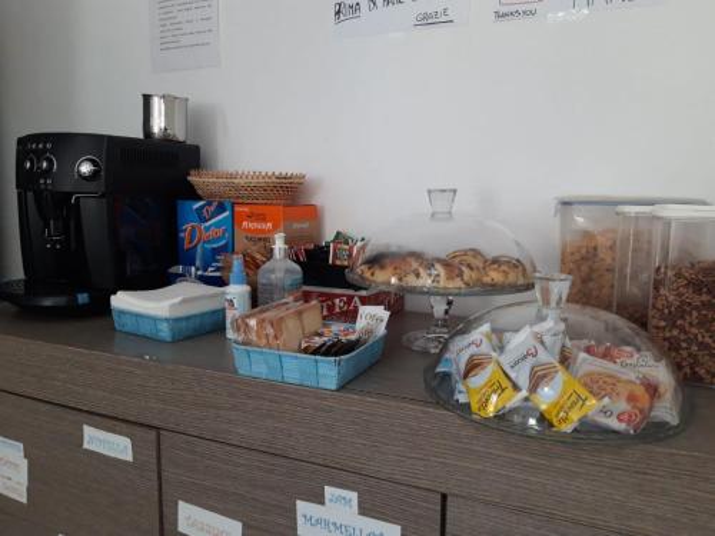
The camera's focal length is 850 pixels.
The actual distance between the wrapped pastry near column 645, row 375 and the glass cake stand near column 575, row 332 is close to 11 centimeters.
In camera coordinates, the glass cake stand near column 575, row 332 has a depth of 111 centimeters.
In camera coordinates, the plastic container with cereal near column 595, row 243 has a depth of 128 centimeters.
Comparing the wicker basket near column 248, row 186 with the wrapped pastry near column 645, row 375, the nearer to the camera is the wrapped pastry.
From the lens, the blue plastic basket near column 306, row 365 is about 112 centimeters away.
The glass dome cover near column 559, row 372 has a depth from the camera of 100 centimeters.
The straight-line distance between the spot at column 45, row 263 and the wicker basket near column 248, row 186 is 40 centimeters.
